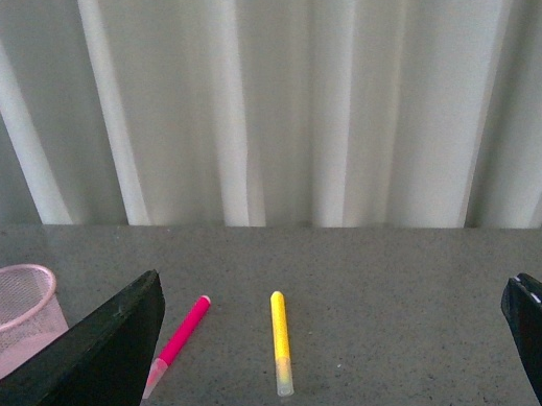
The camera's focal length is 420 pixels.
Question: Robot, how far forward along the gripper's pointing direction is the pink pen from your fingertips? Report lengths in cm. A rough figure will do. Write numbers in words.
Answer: twenty centimetres

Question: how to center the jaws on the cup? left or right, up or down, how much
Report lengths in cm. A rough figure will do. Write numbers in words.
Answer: twenty-four centimetres to the left and twenty-two centimetres down

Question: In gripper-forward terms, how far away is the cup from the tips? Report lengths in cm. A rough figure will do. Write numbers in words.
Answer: eighteen centimetres

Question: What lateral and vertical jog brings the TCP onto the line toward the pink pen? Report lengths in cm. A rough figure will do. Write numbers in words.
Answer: fourteen centimetres to the left and twenty-nine centimetres down

